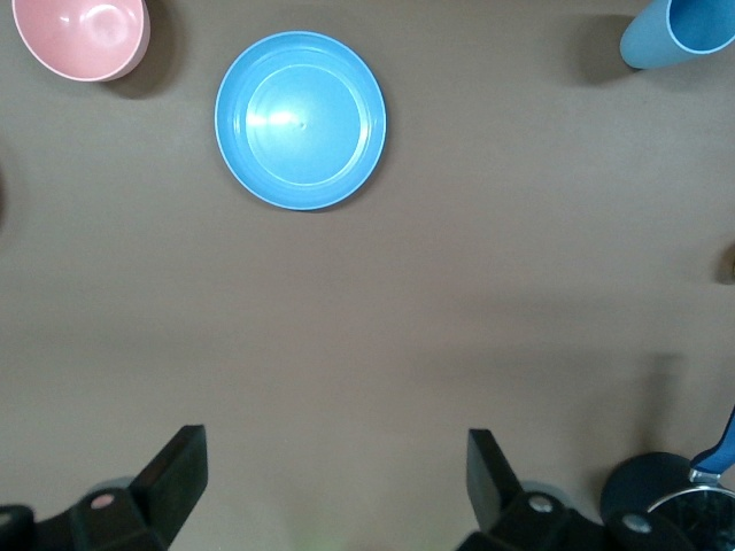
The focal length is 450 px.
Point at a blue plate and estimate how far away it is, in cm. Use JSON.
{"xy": [300, 109], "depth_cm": 52.8}
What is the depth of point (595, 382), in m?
0.60
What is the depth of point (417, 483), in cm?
63.6
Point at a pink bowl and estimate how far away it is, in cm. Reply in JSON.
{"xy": [87, 40], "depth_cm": 50.9}
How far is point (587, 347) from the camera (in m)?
0.59
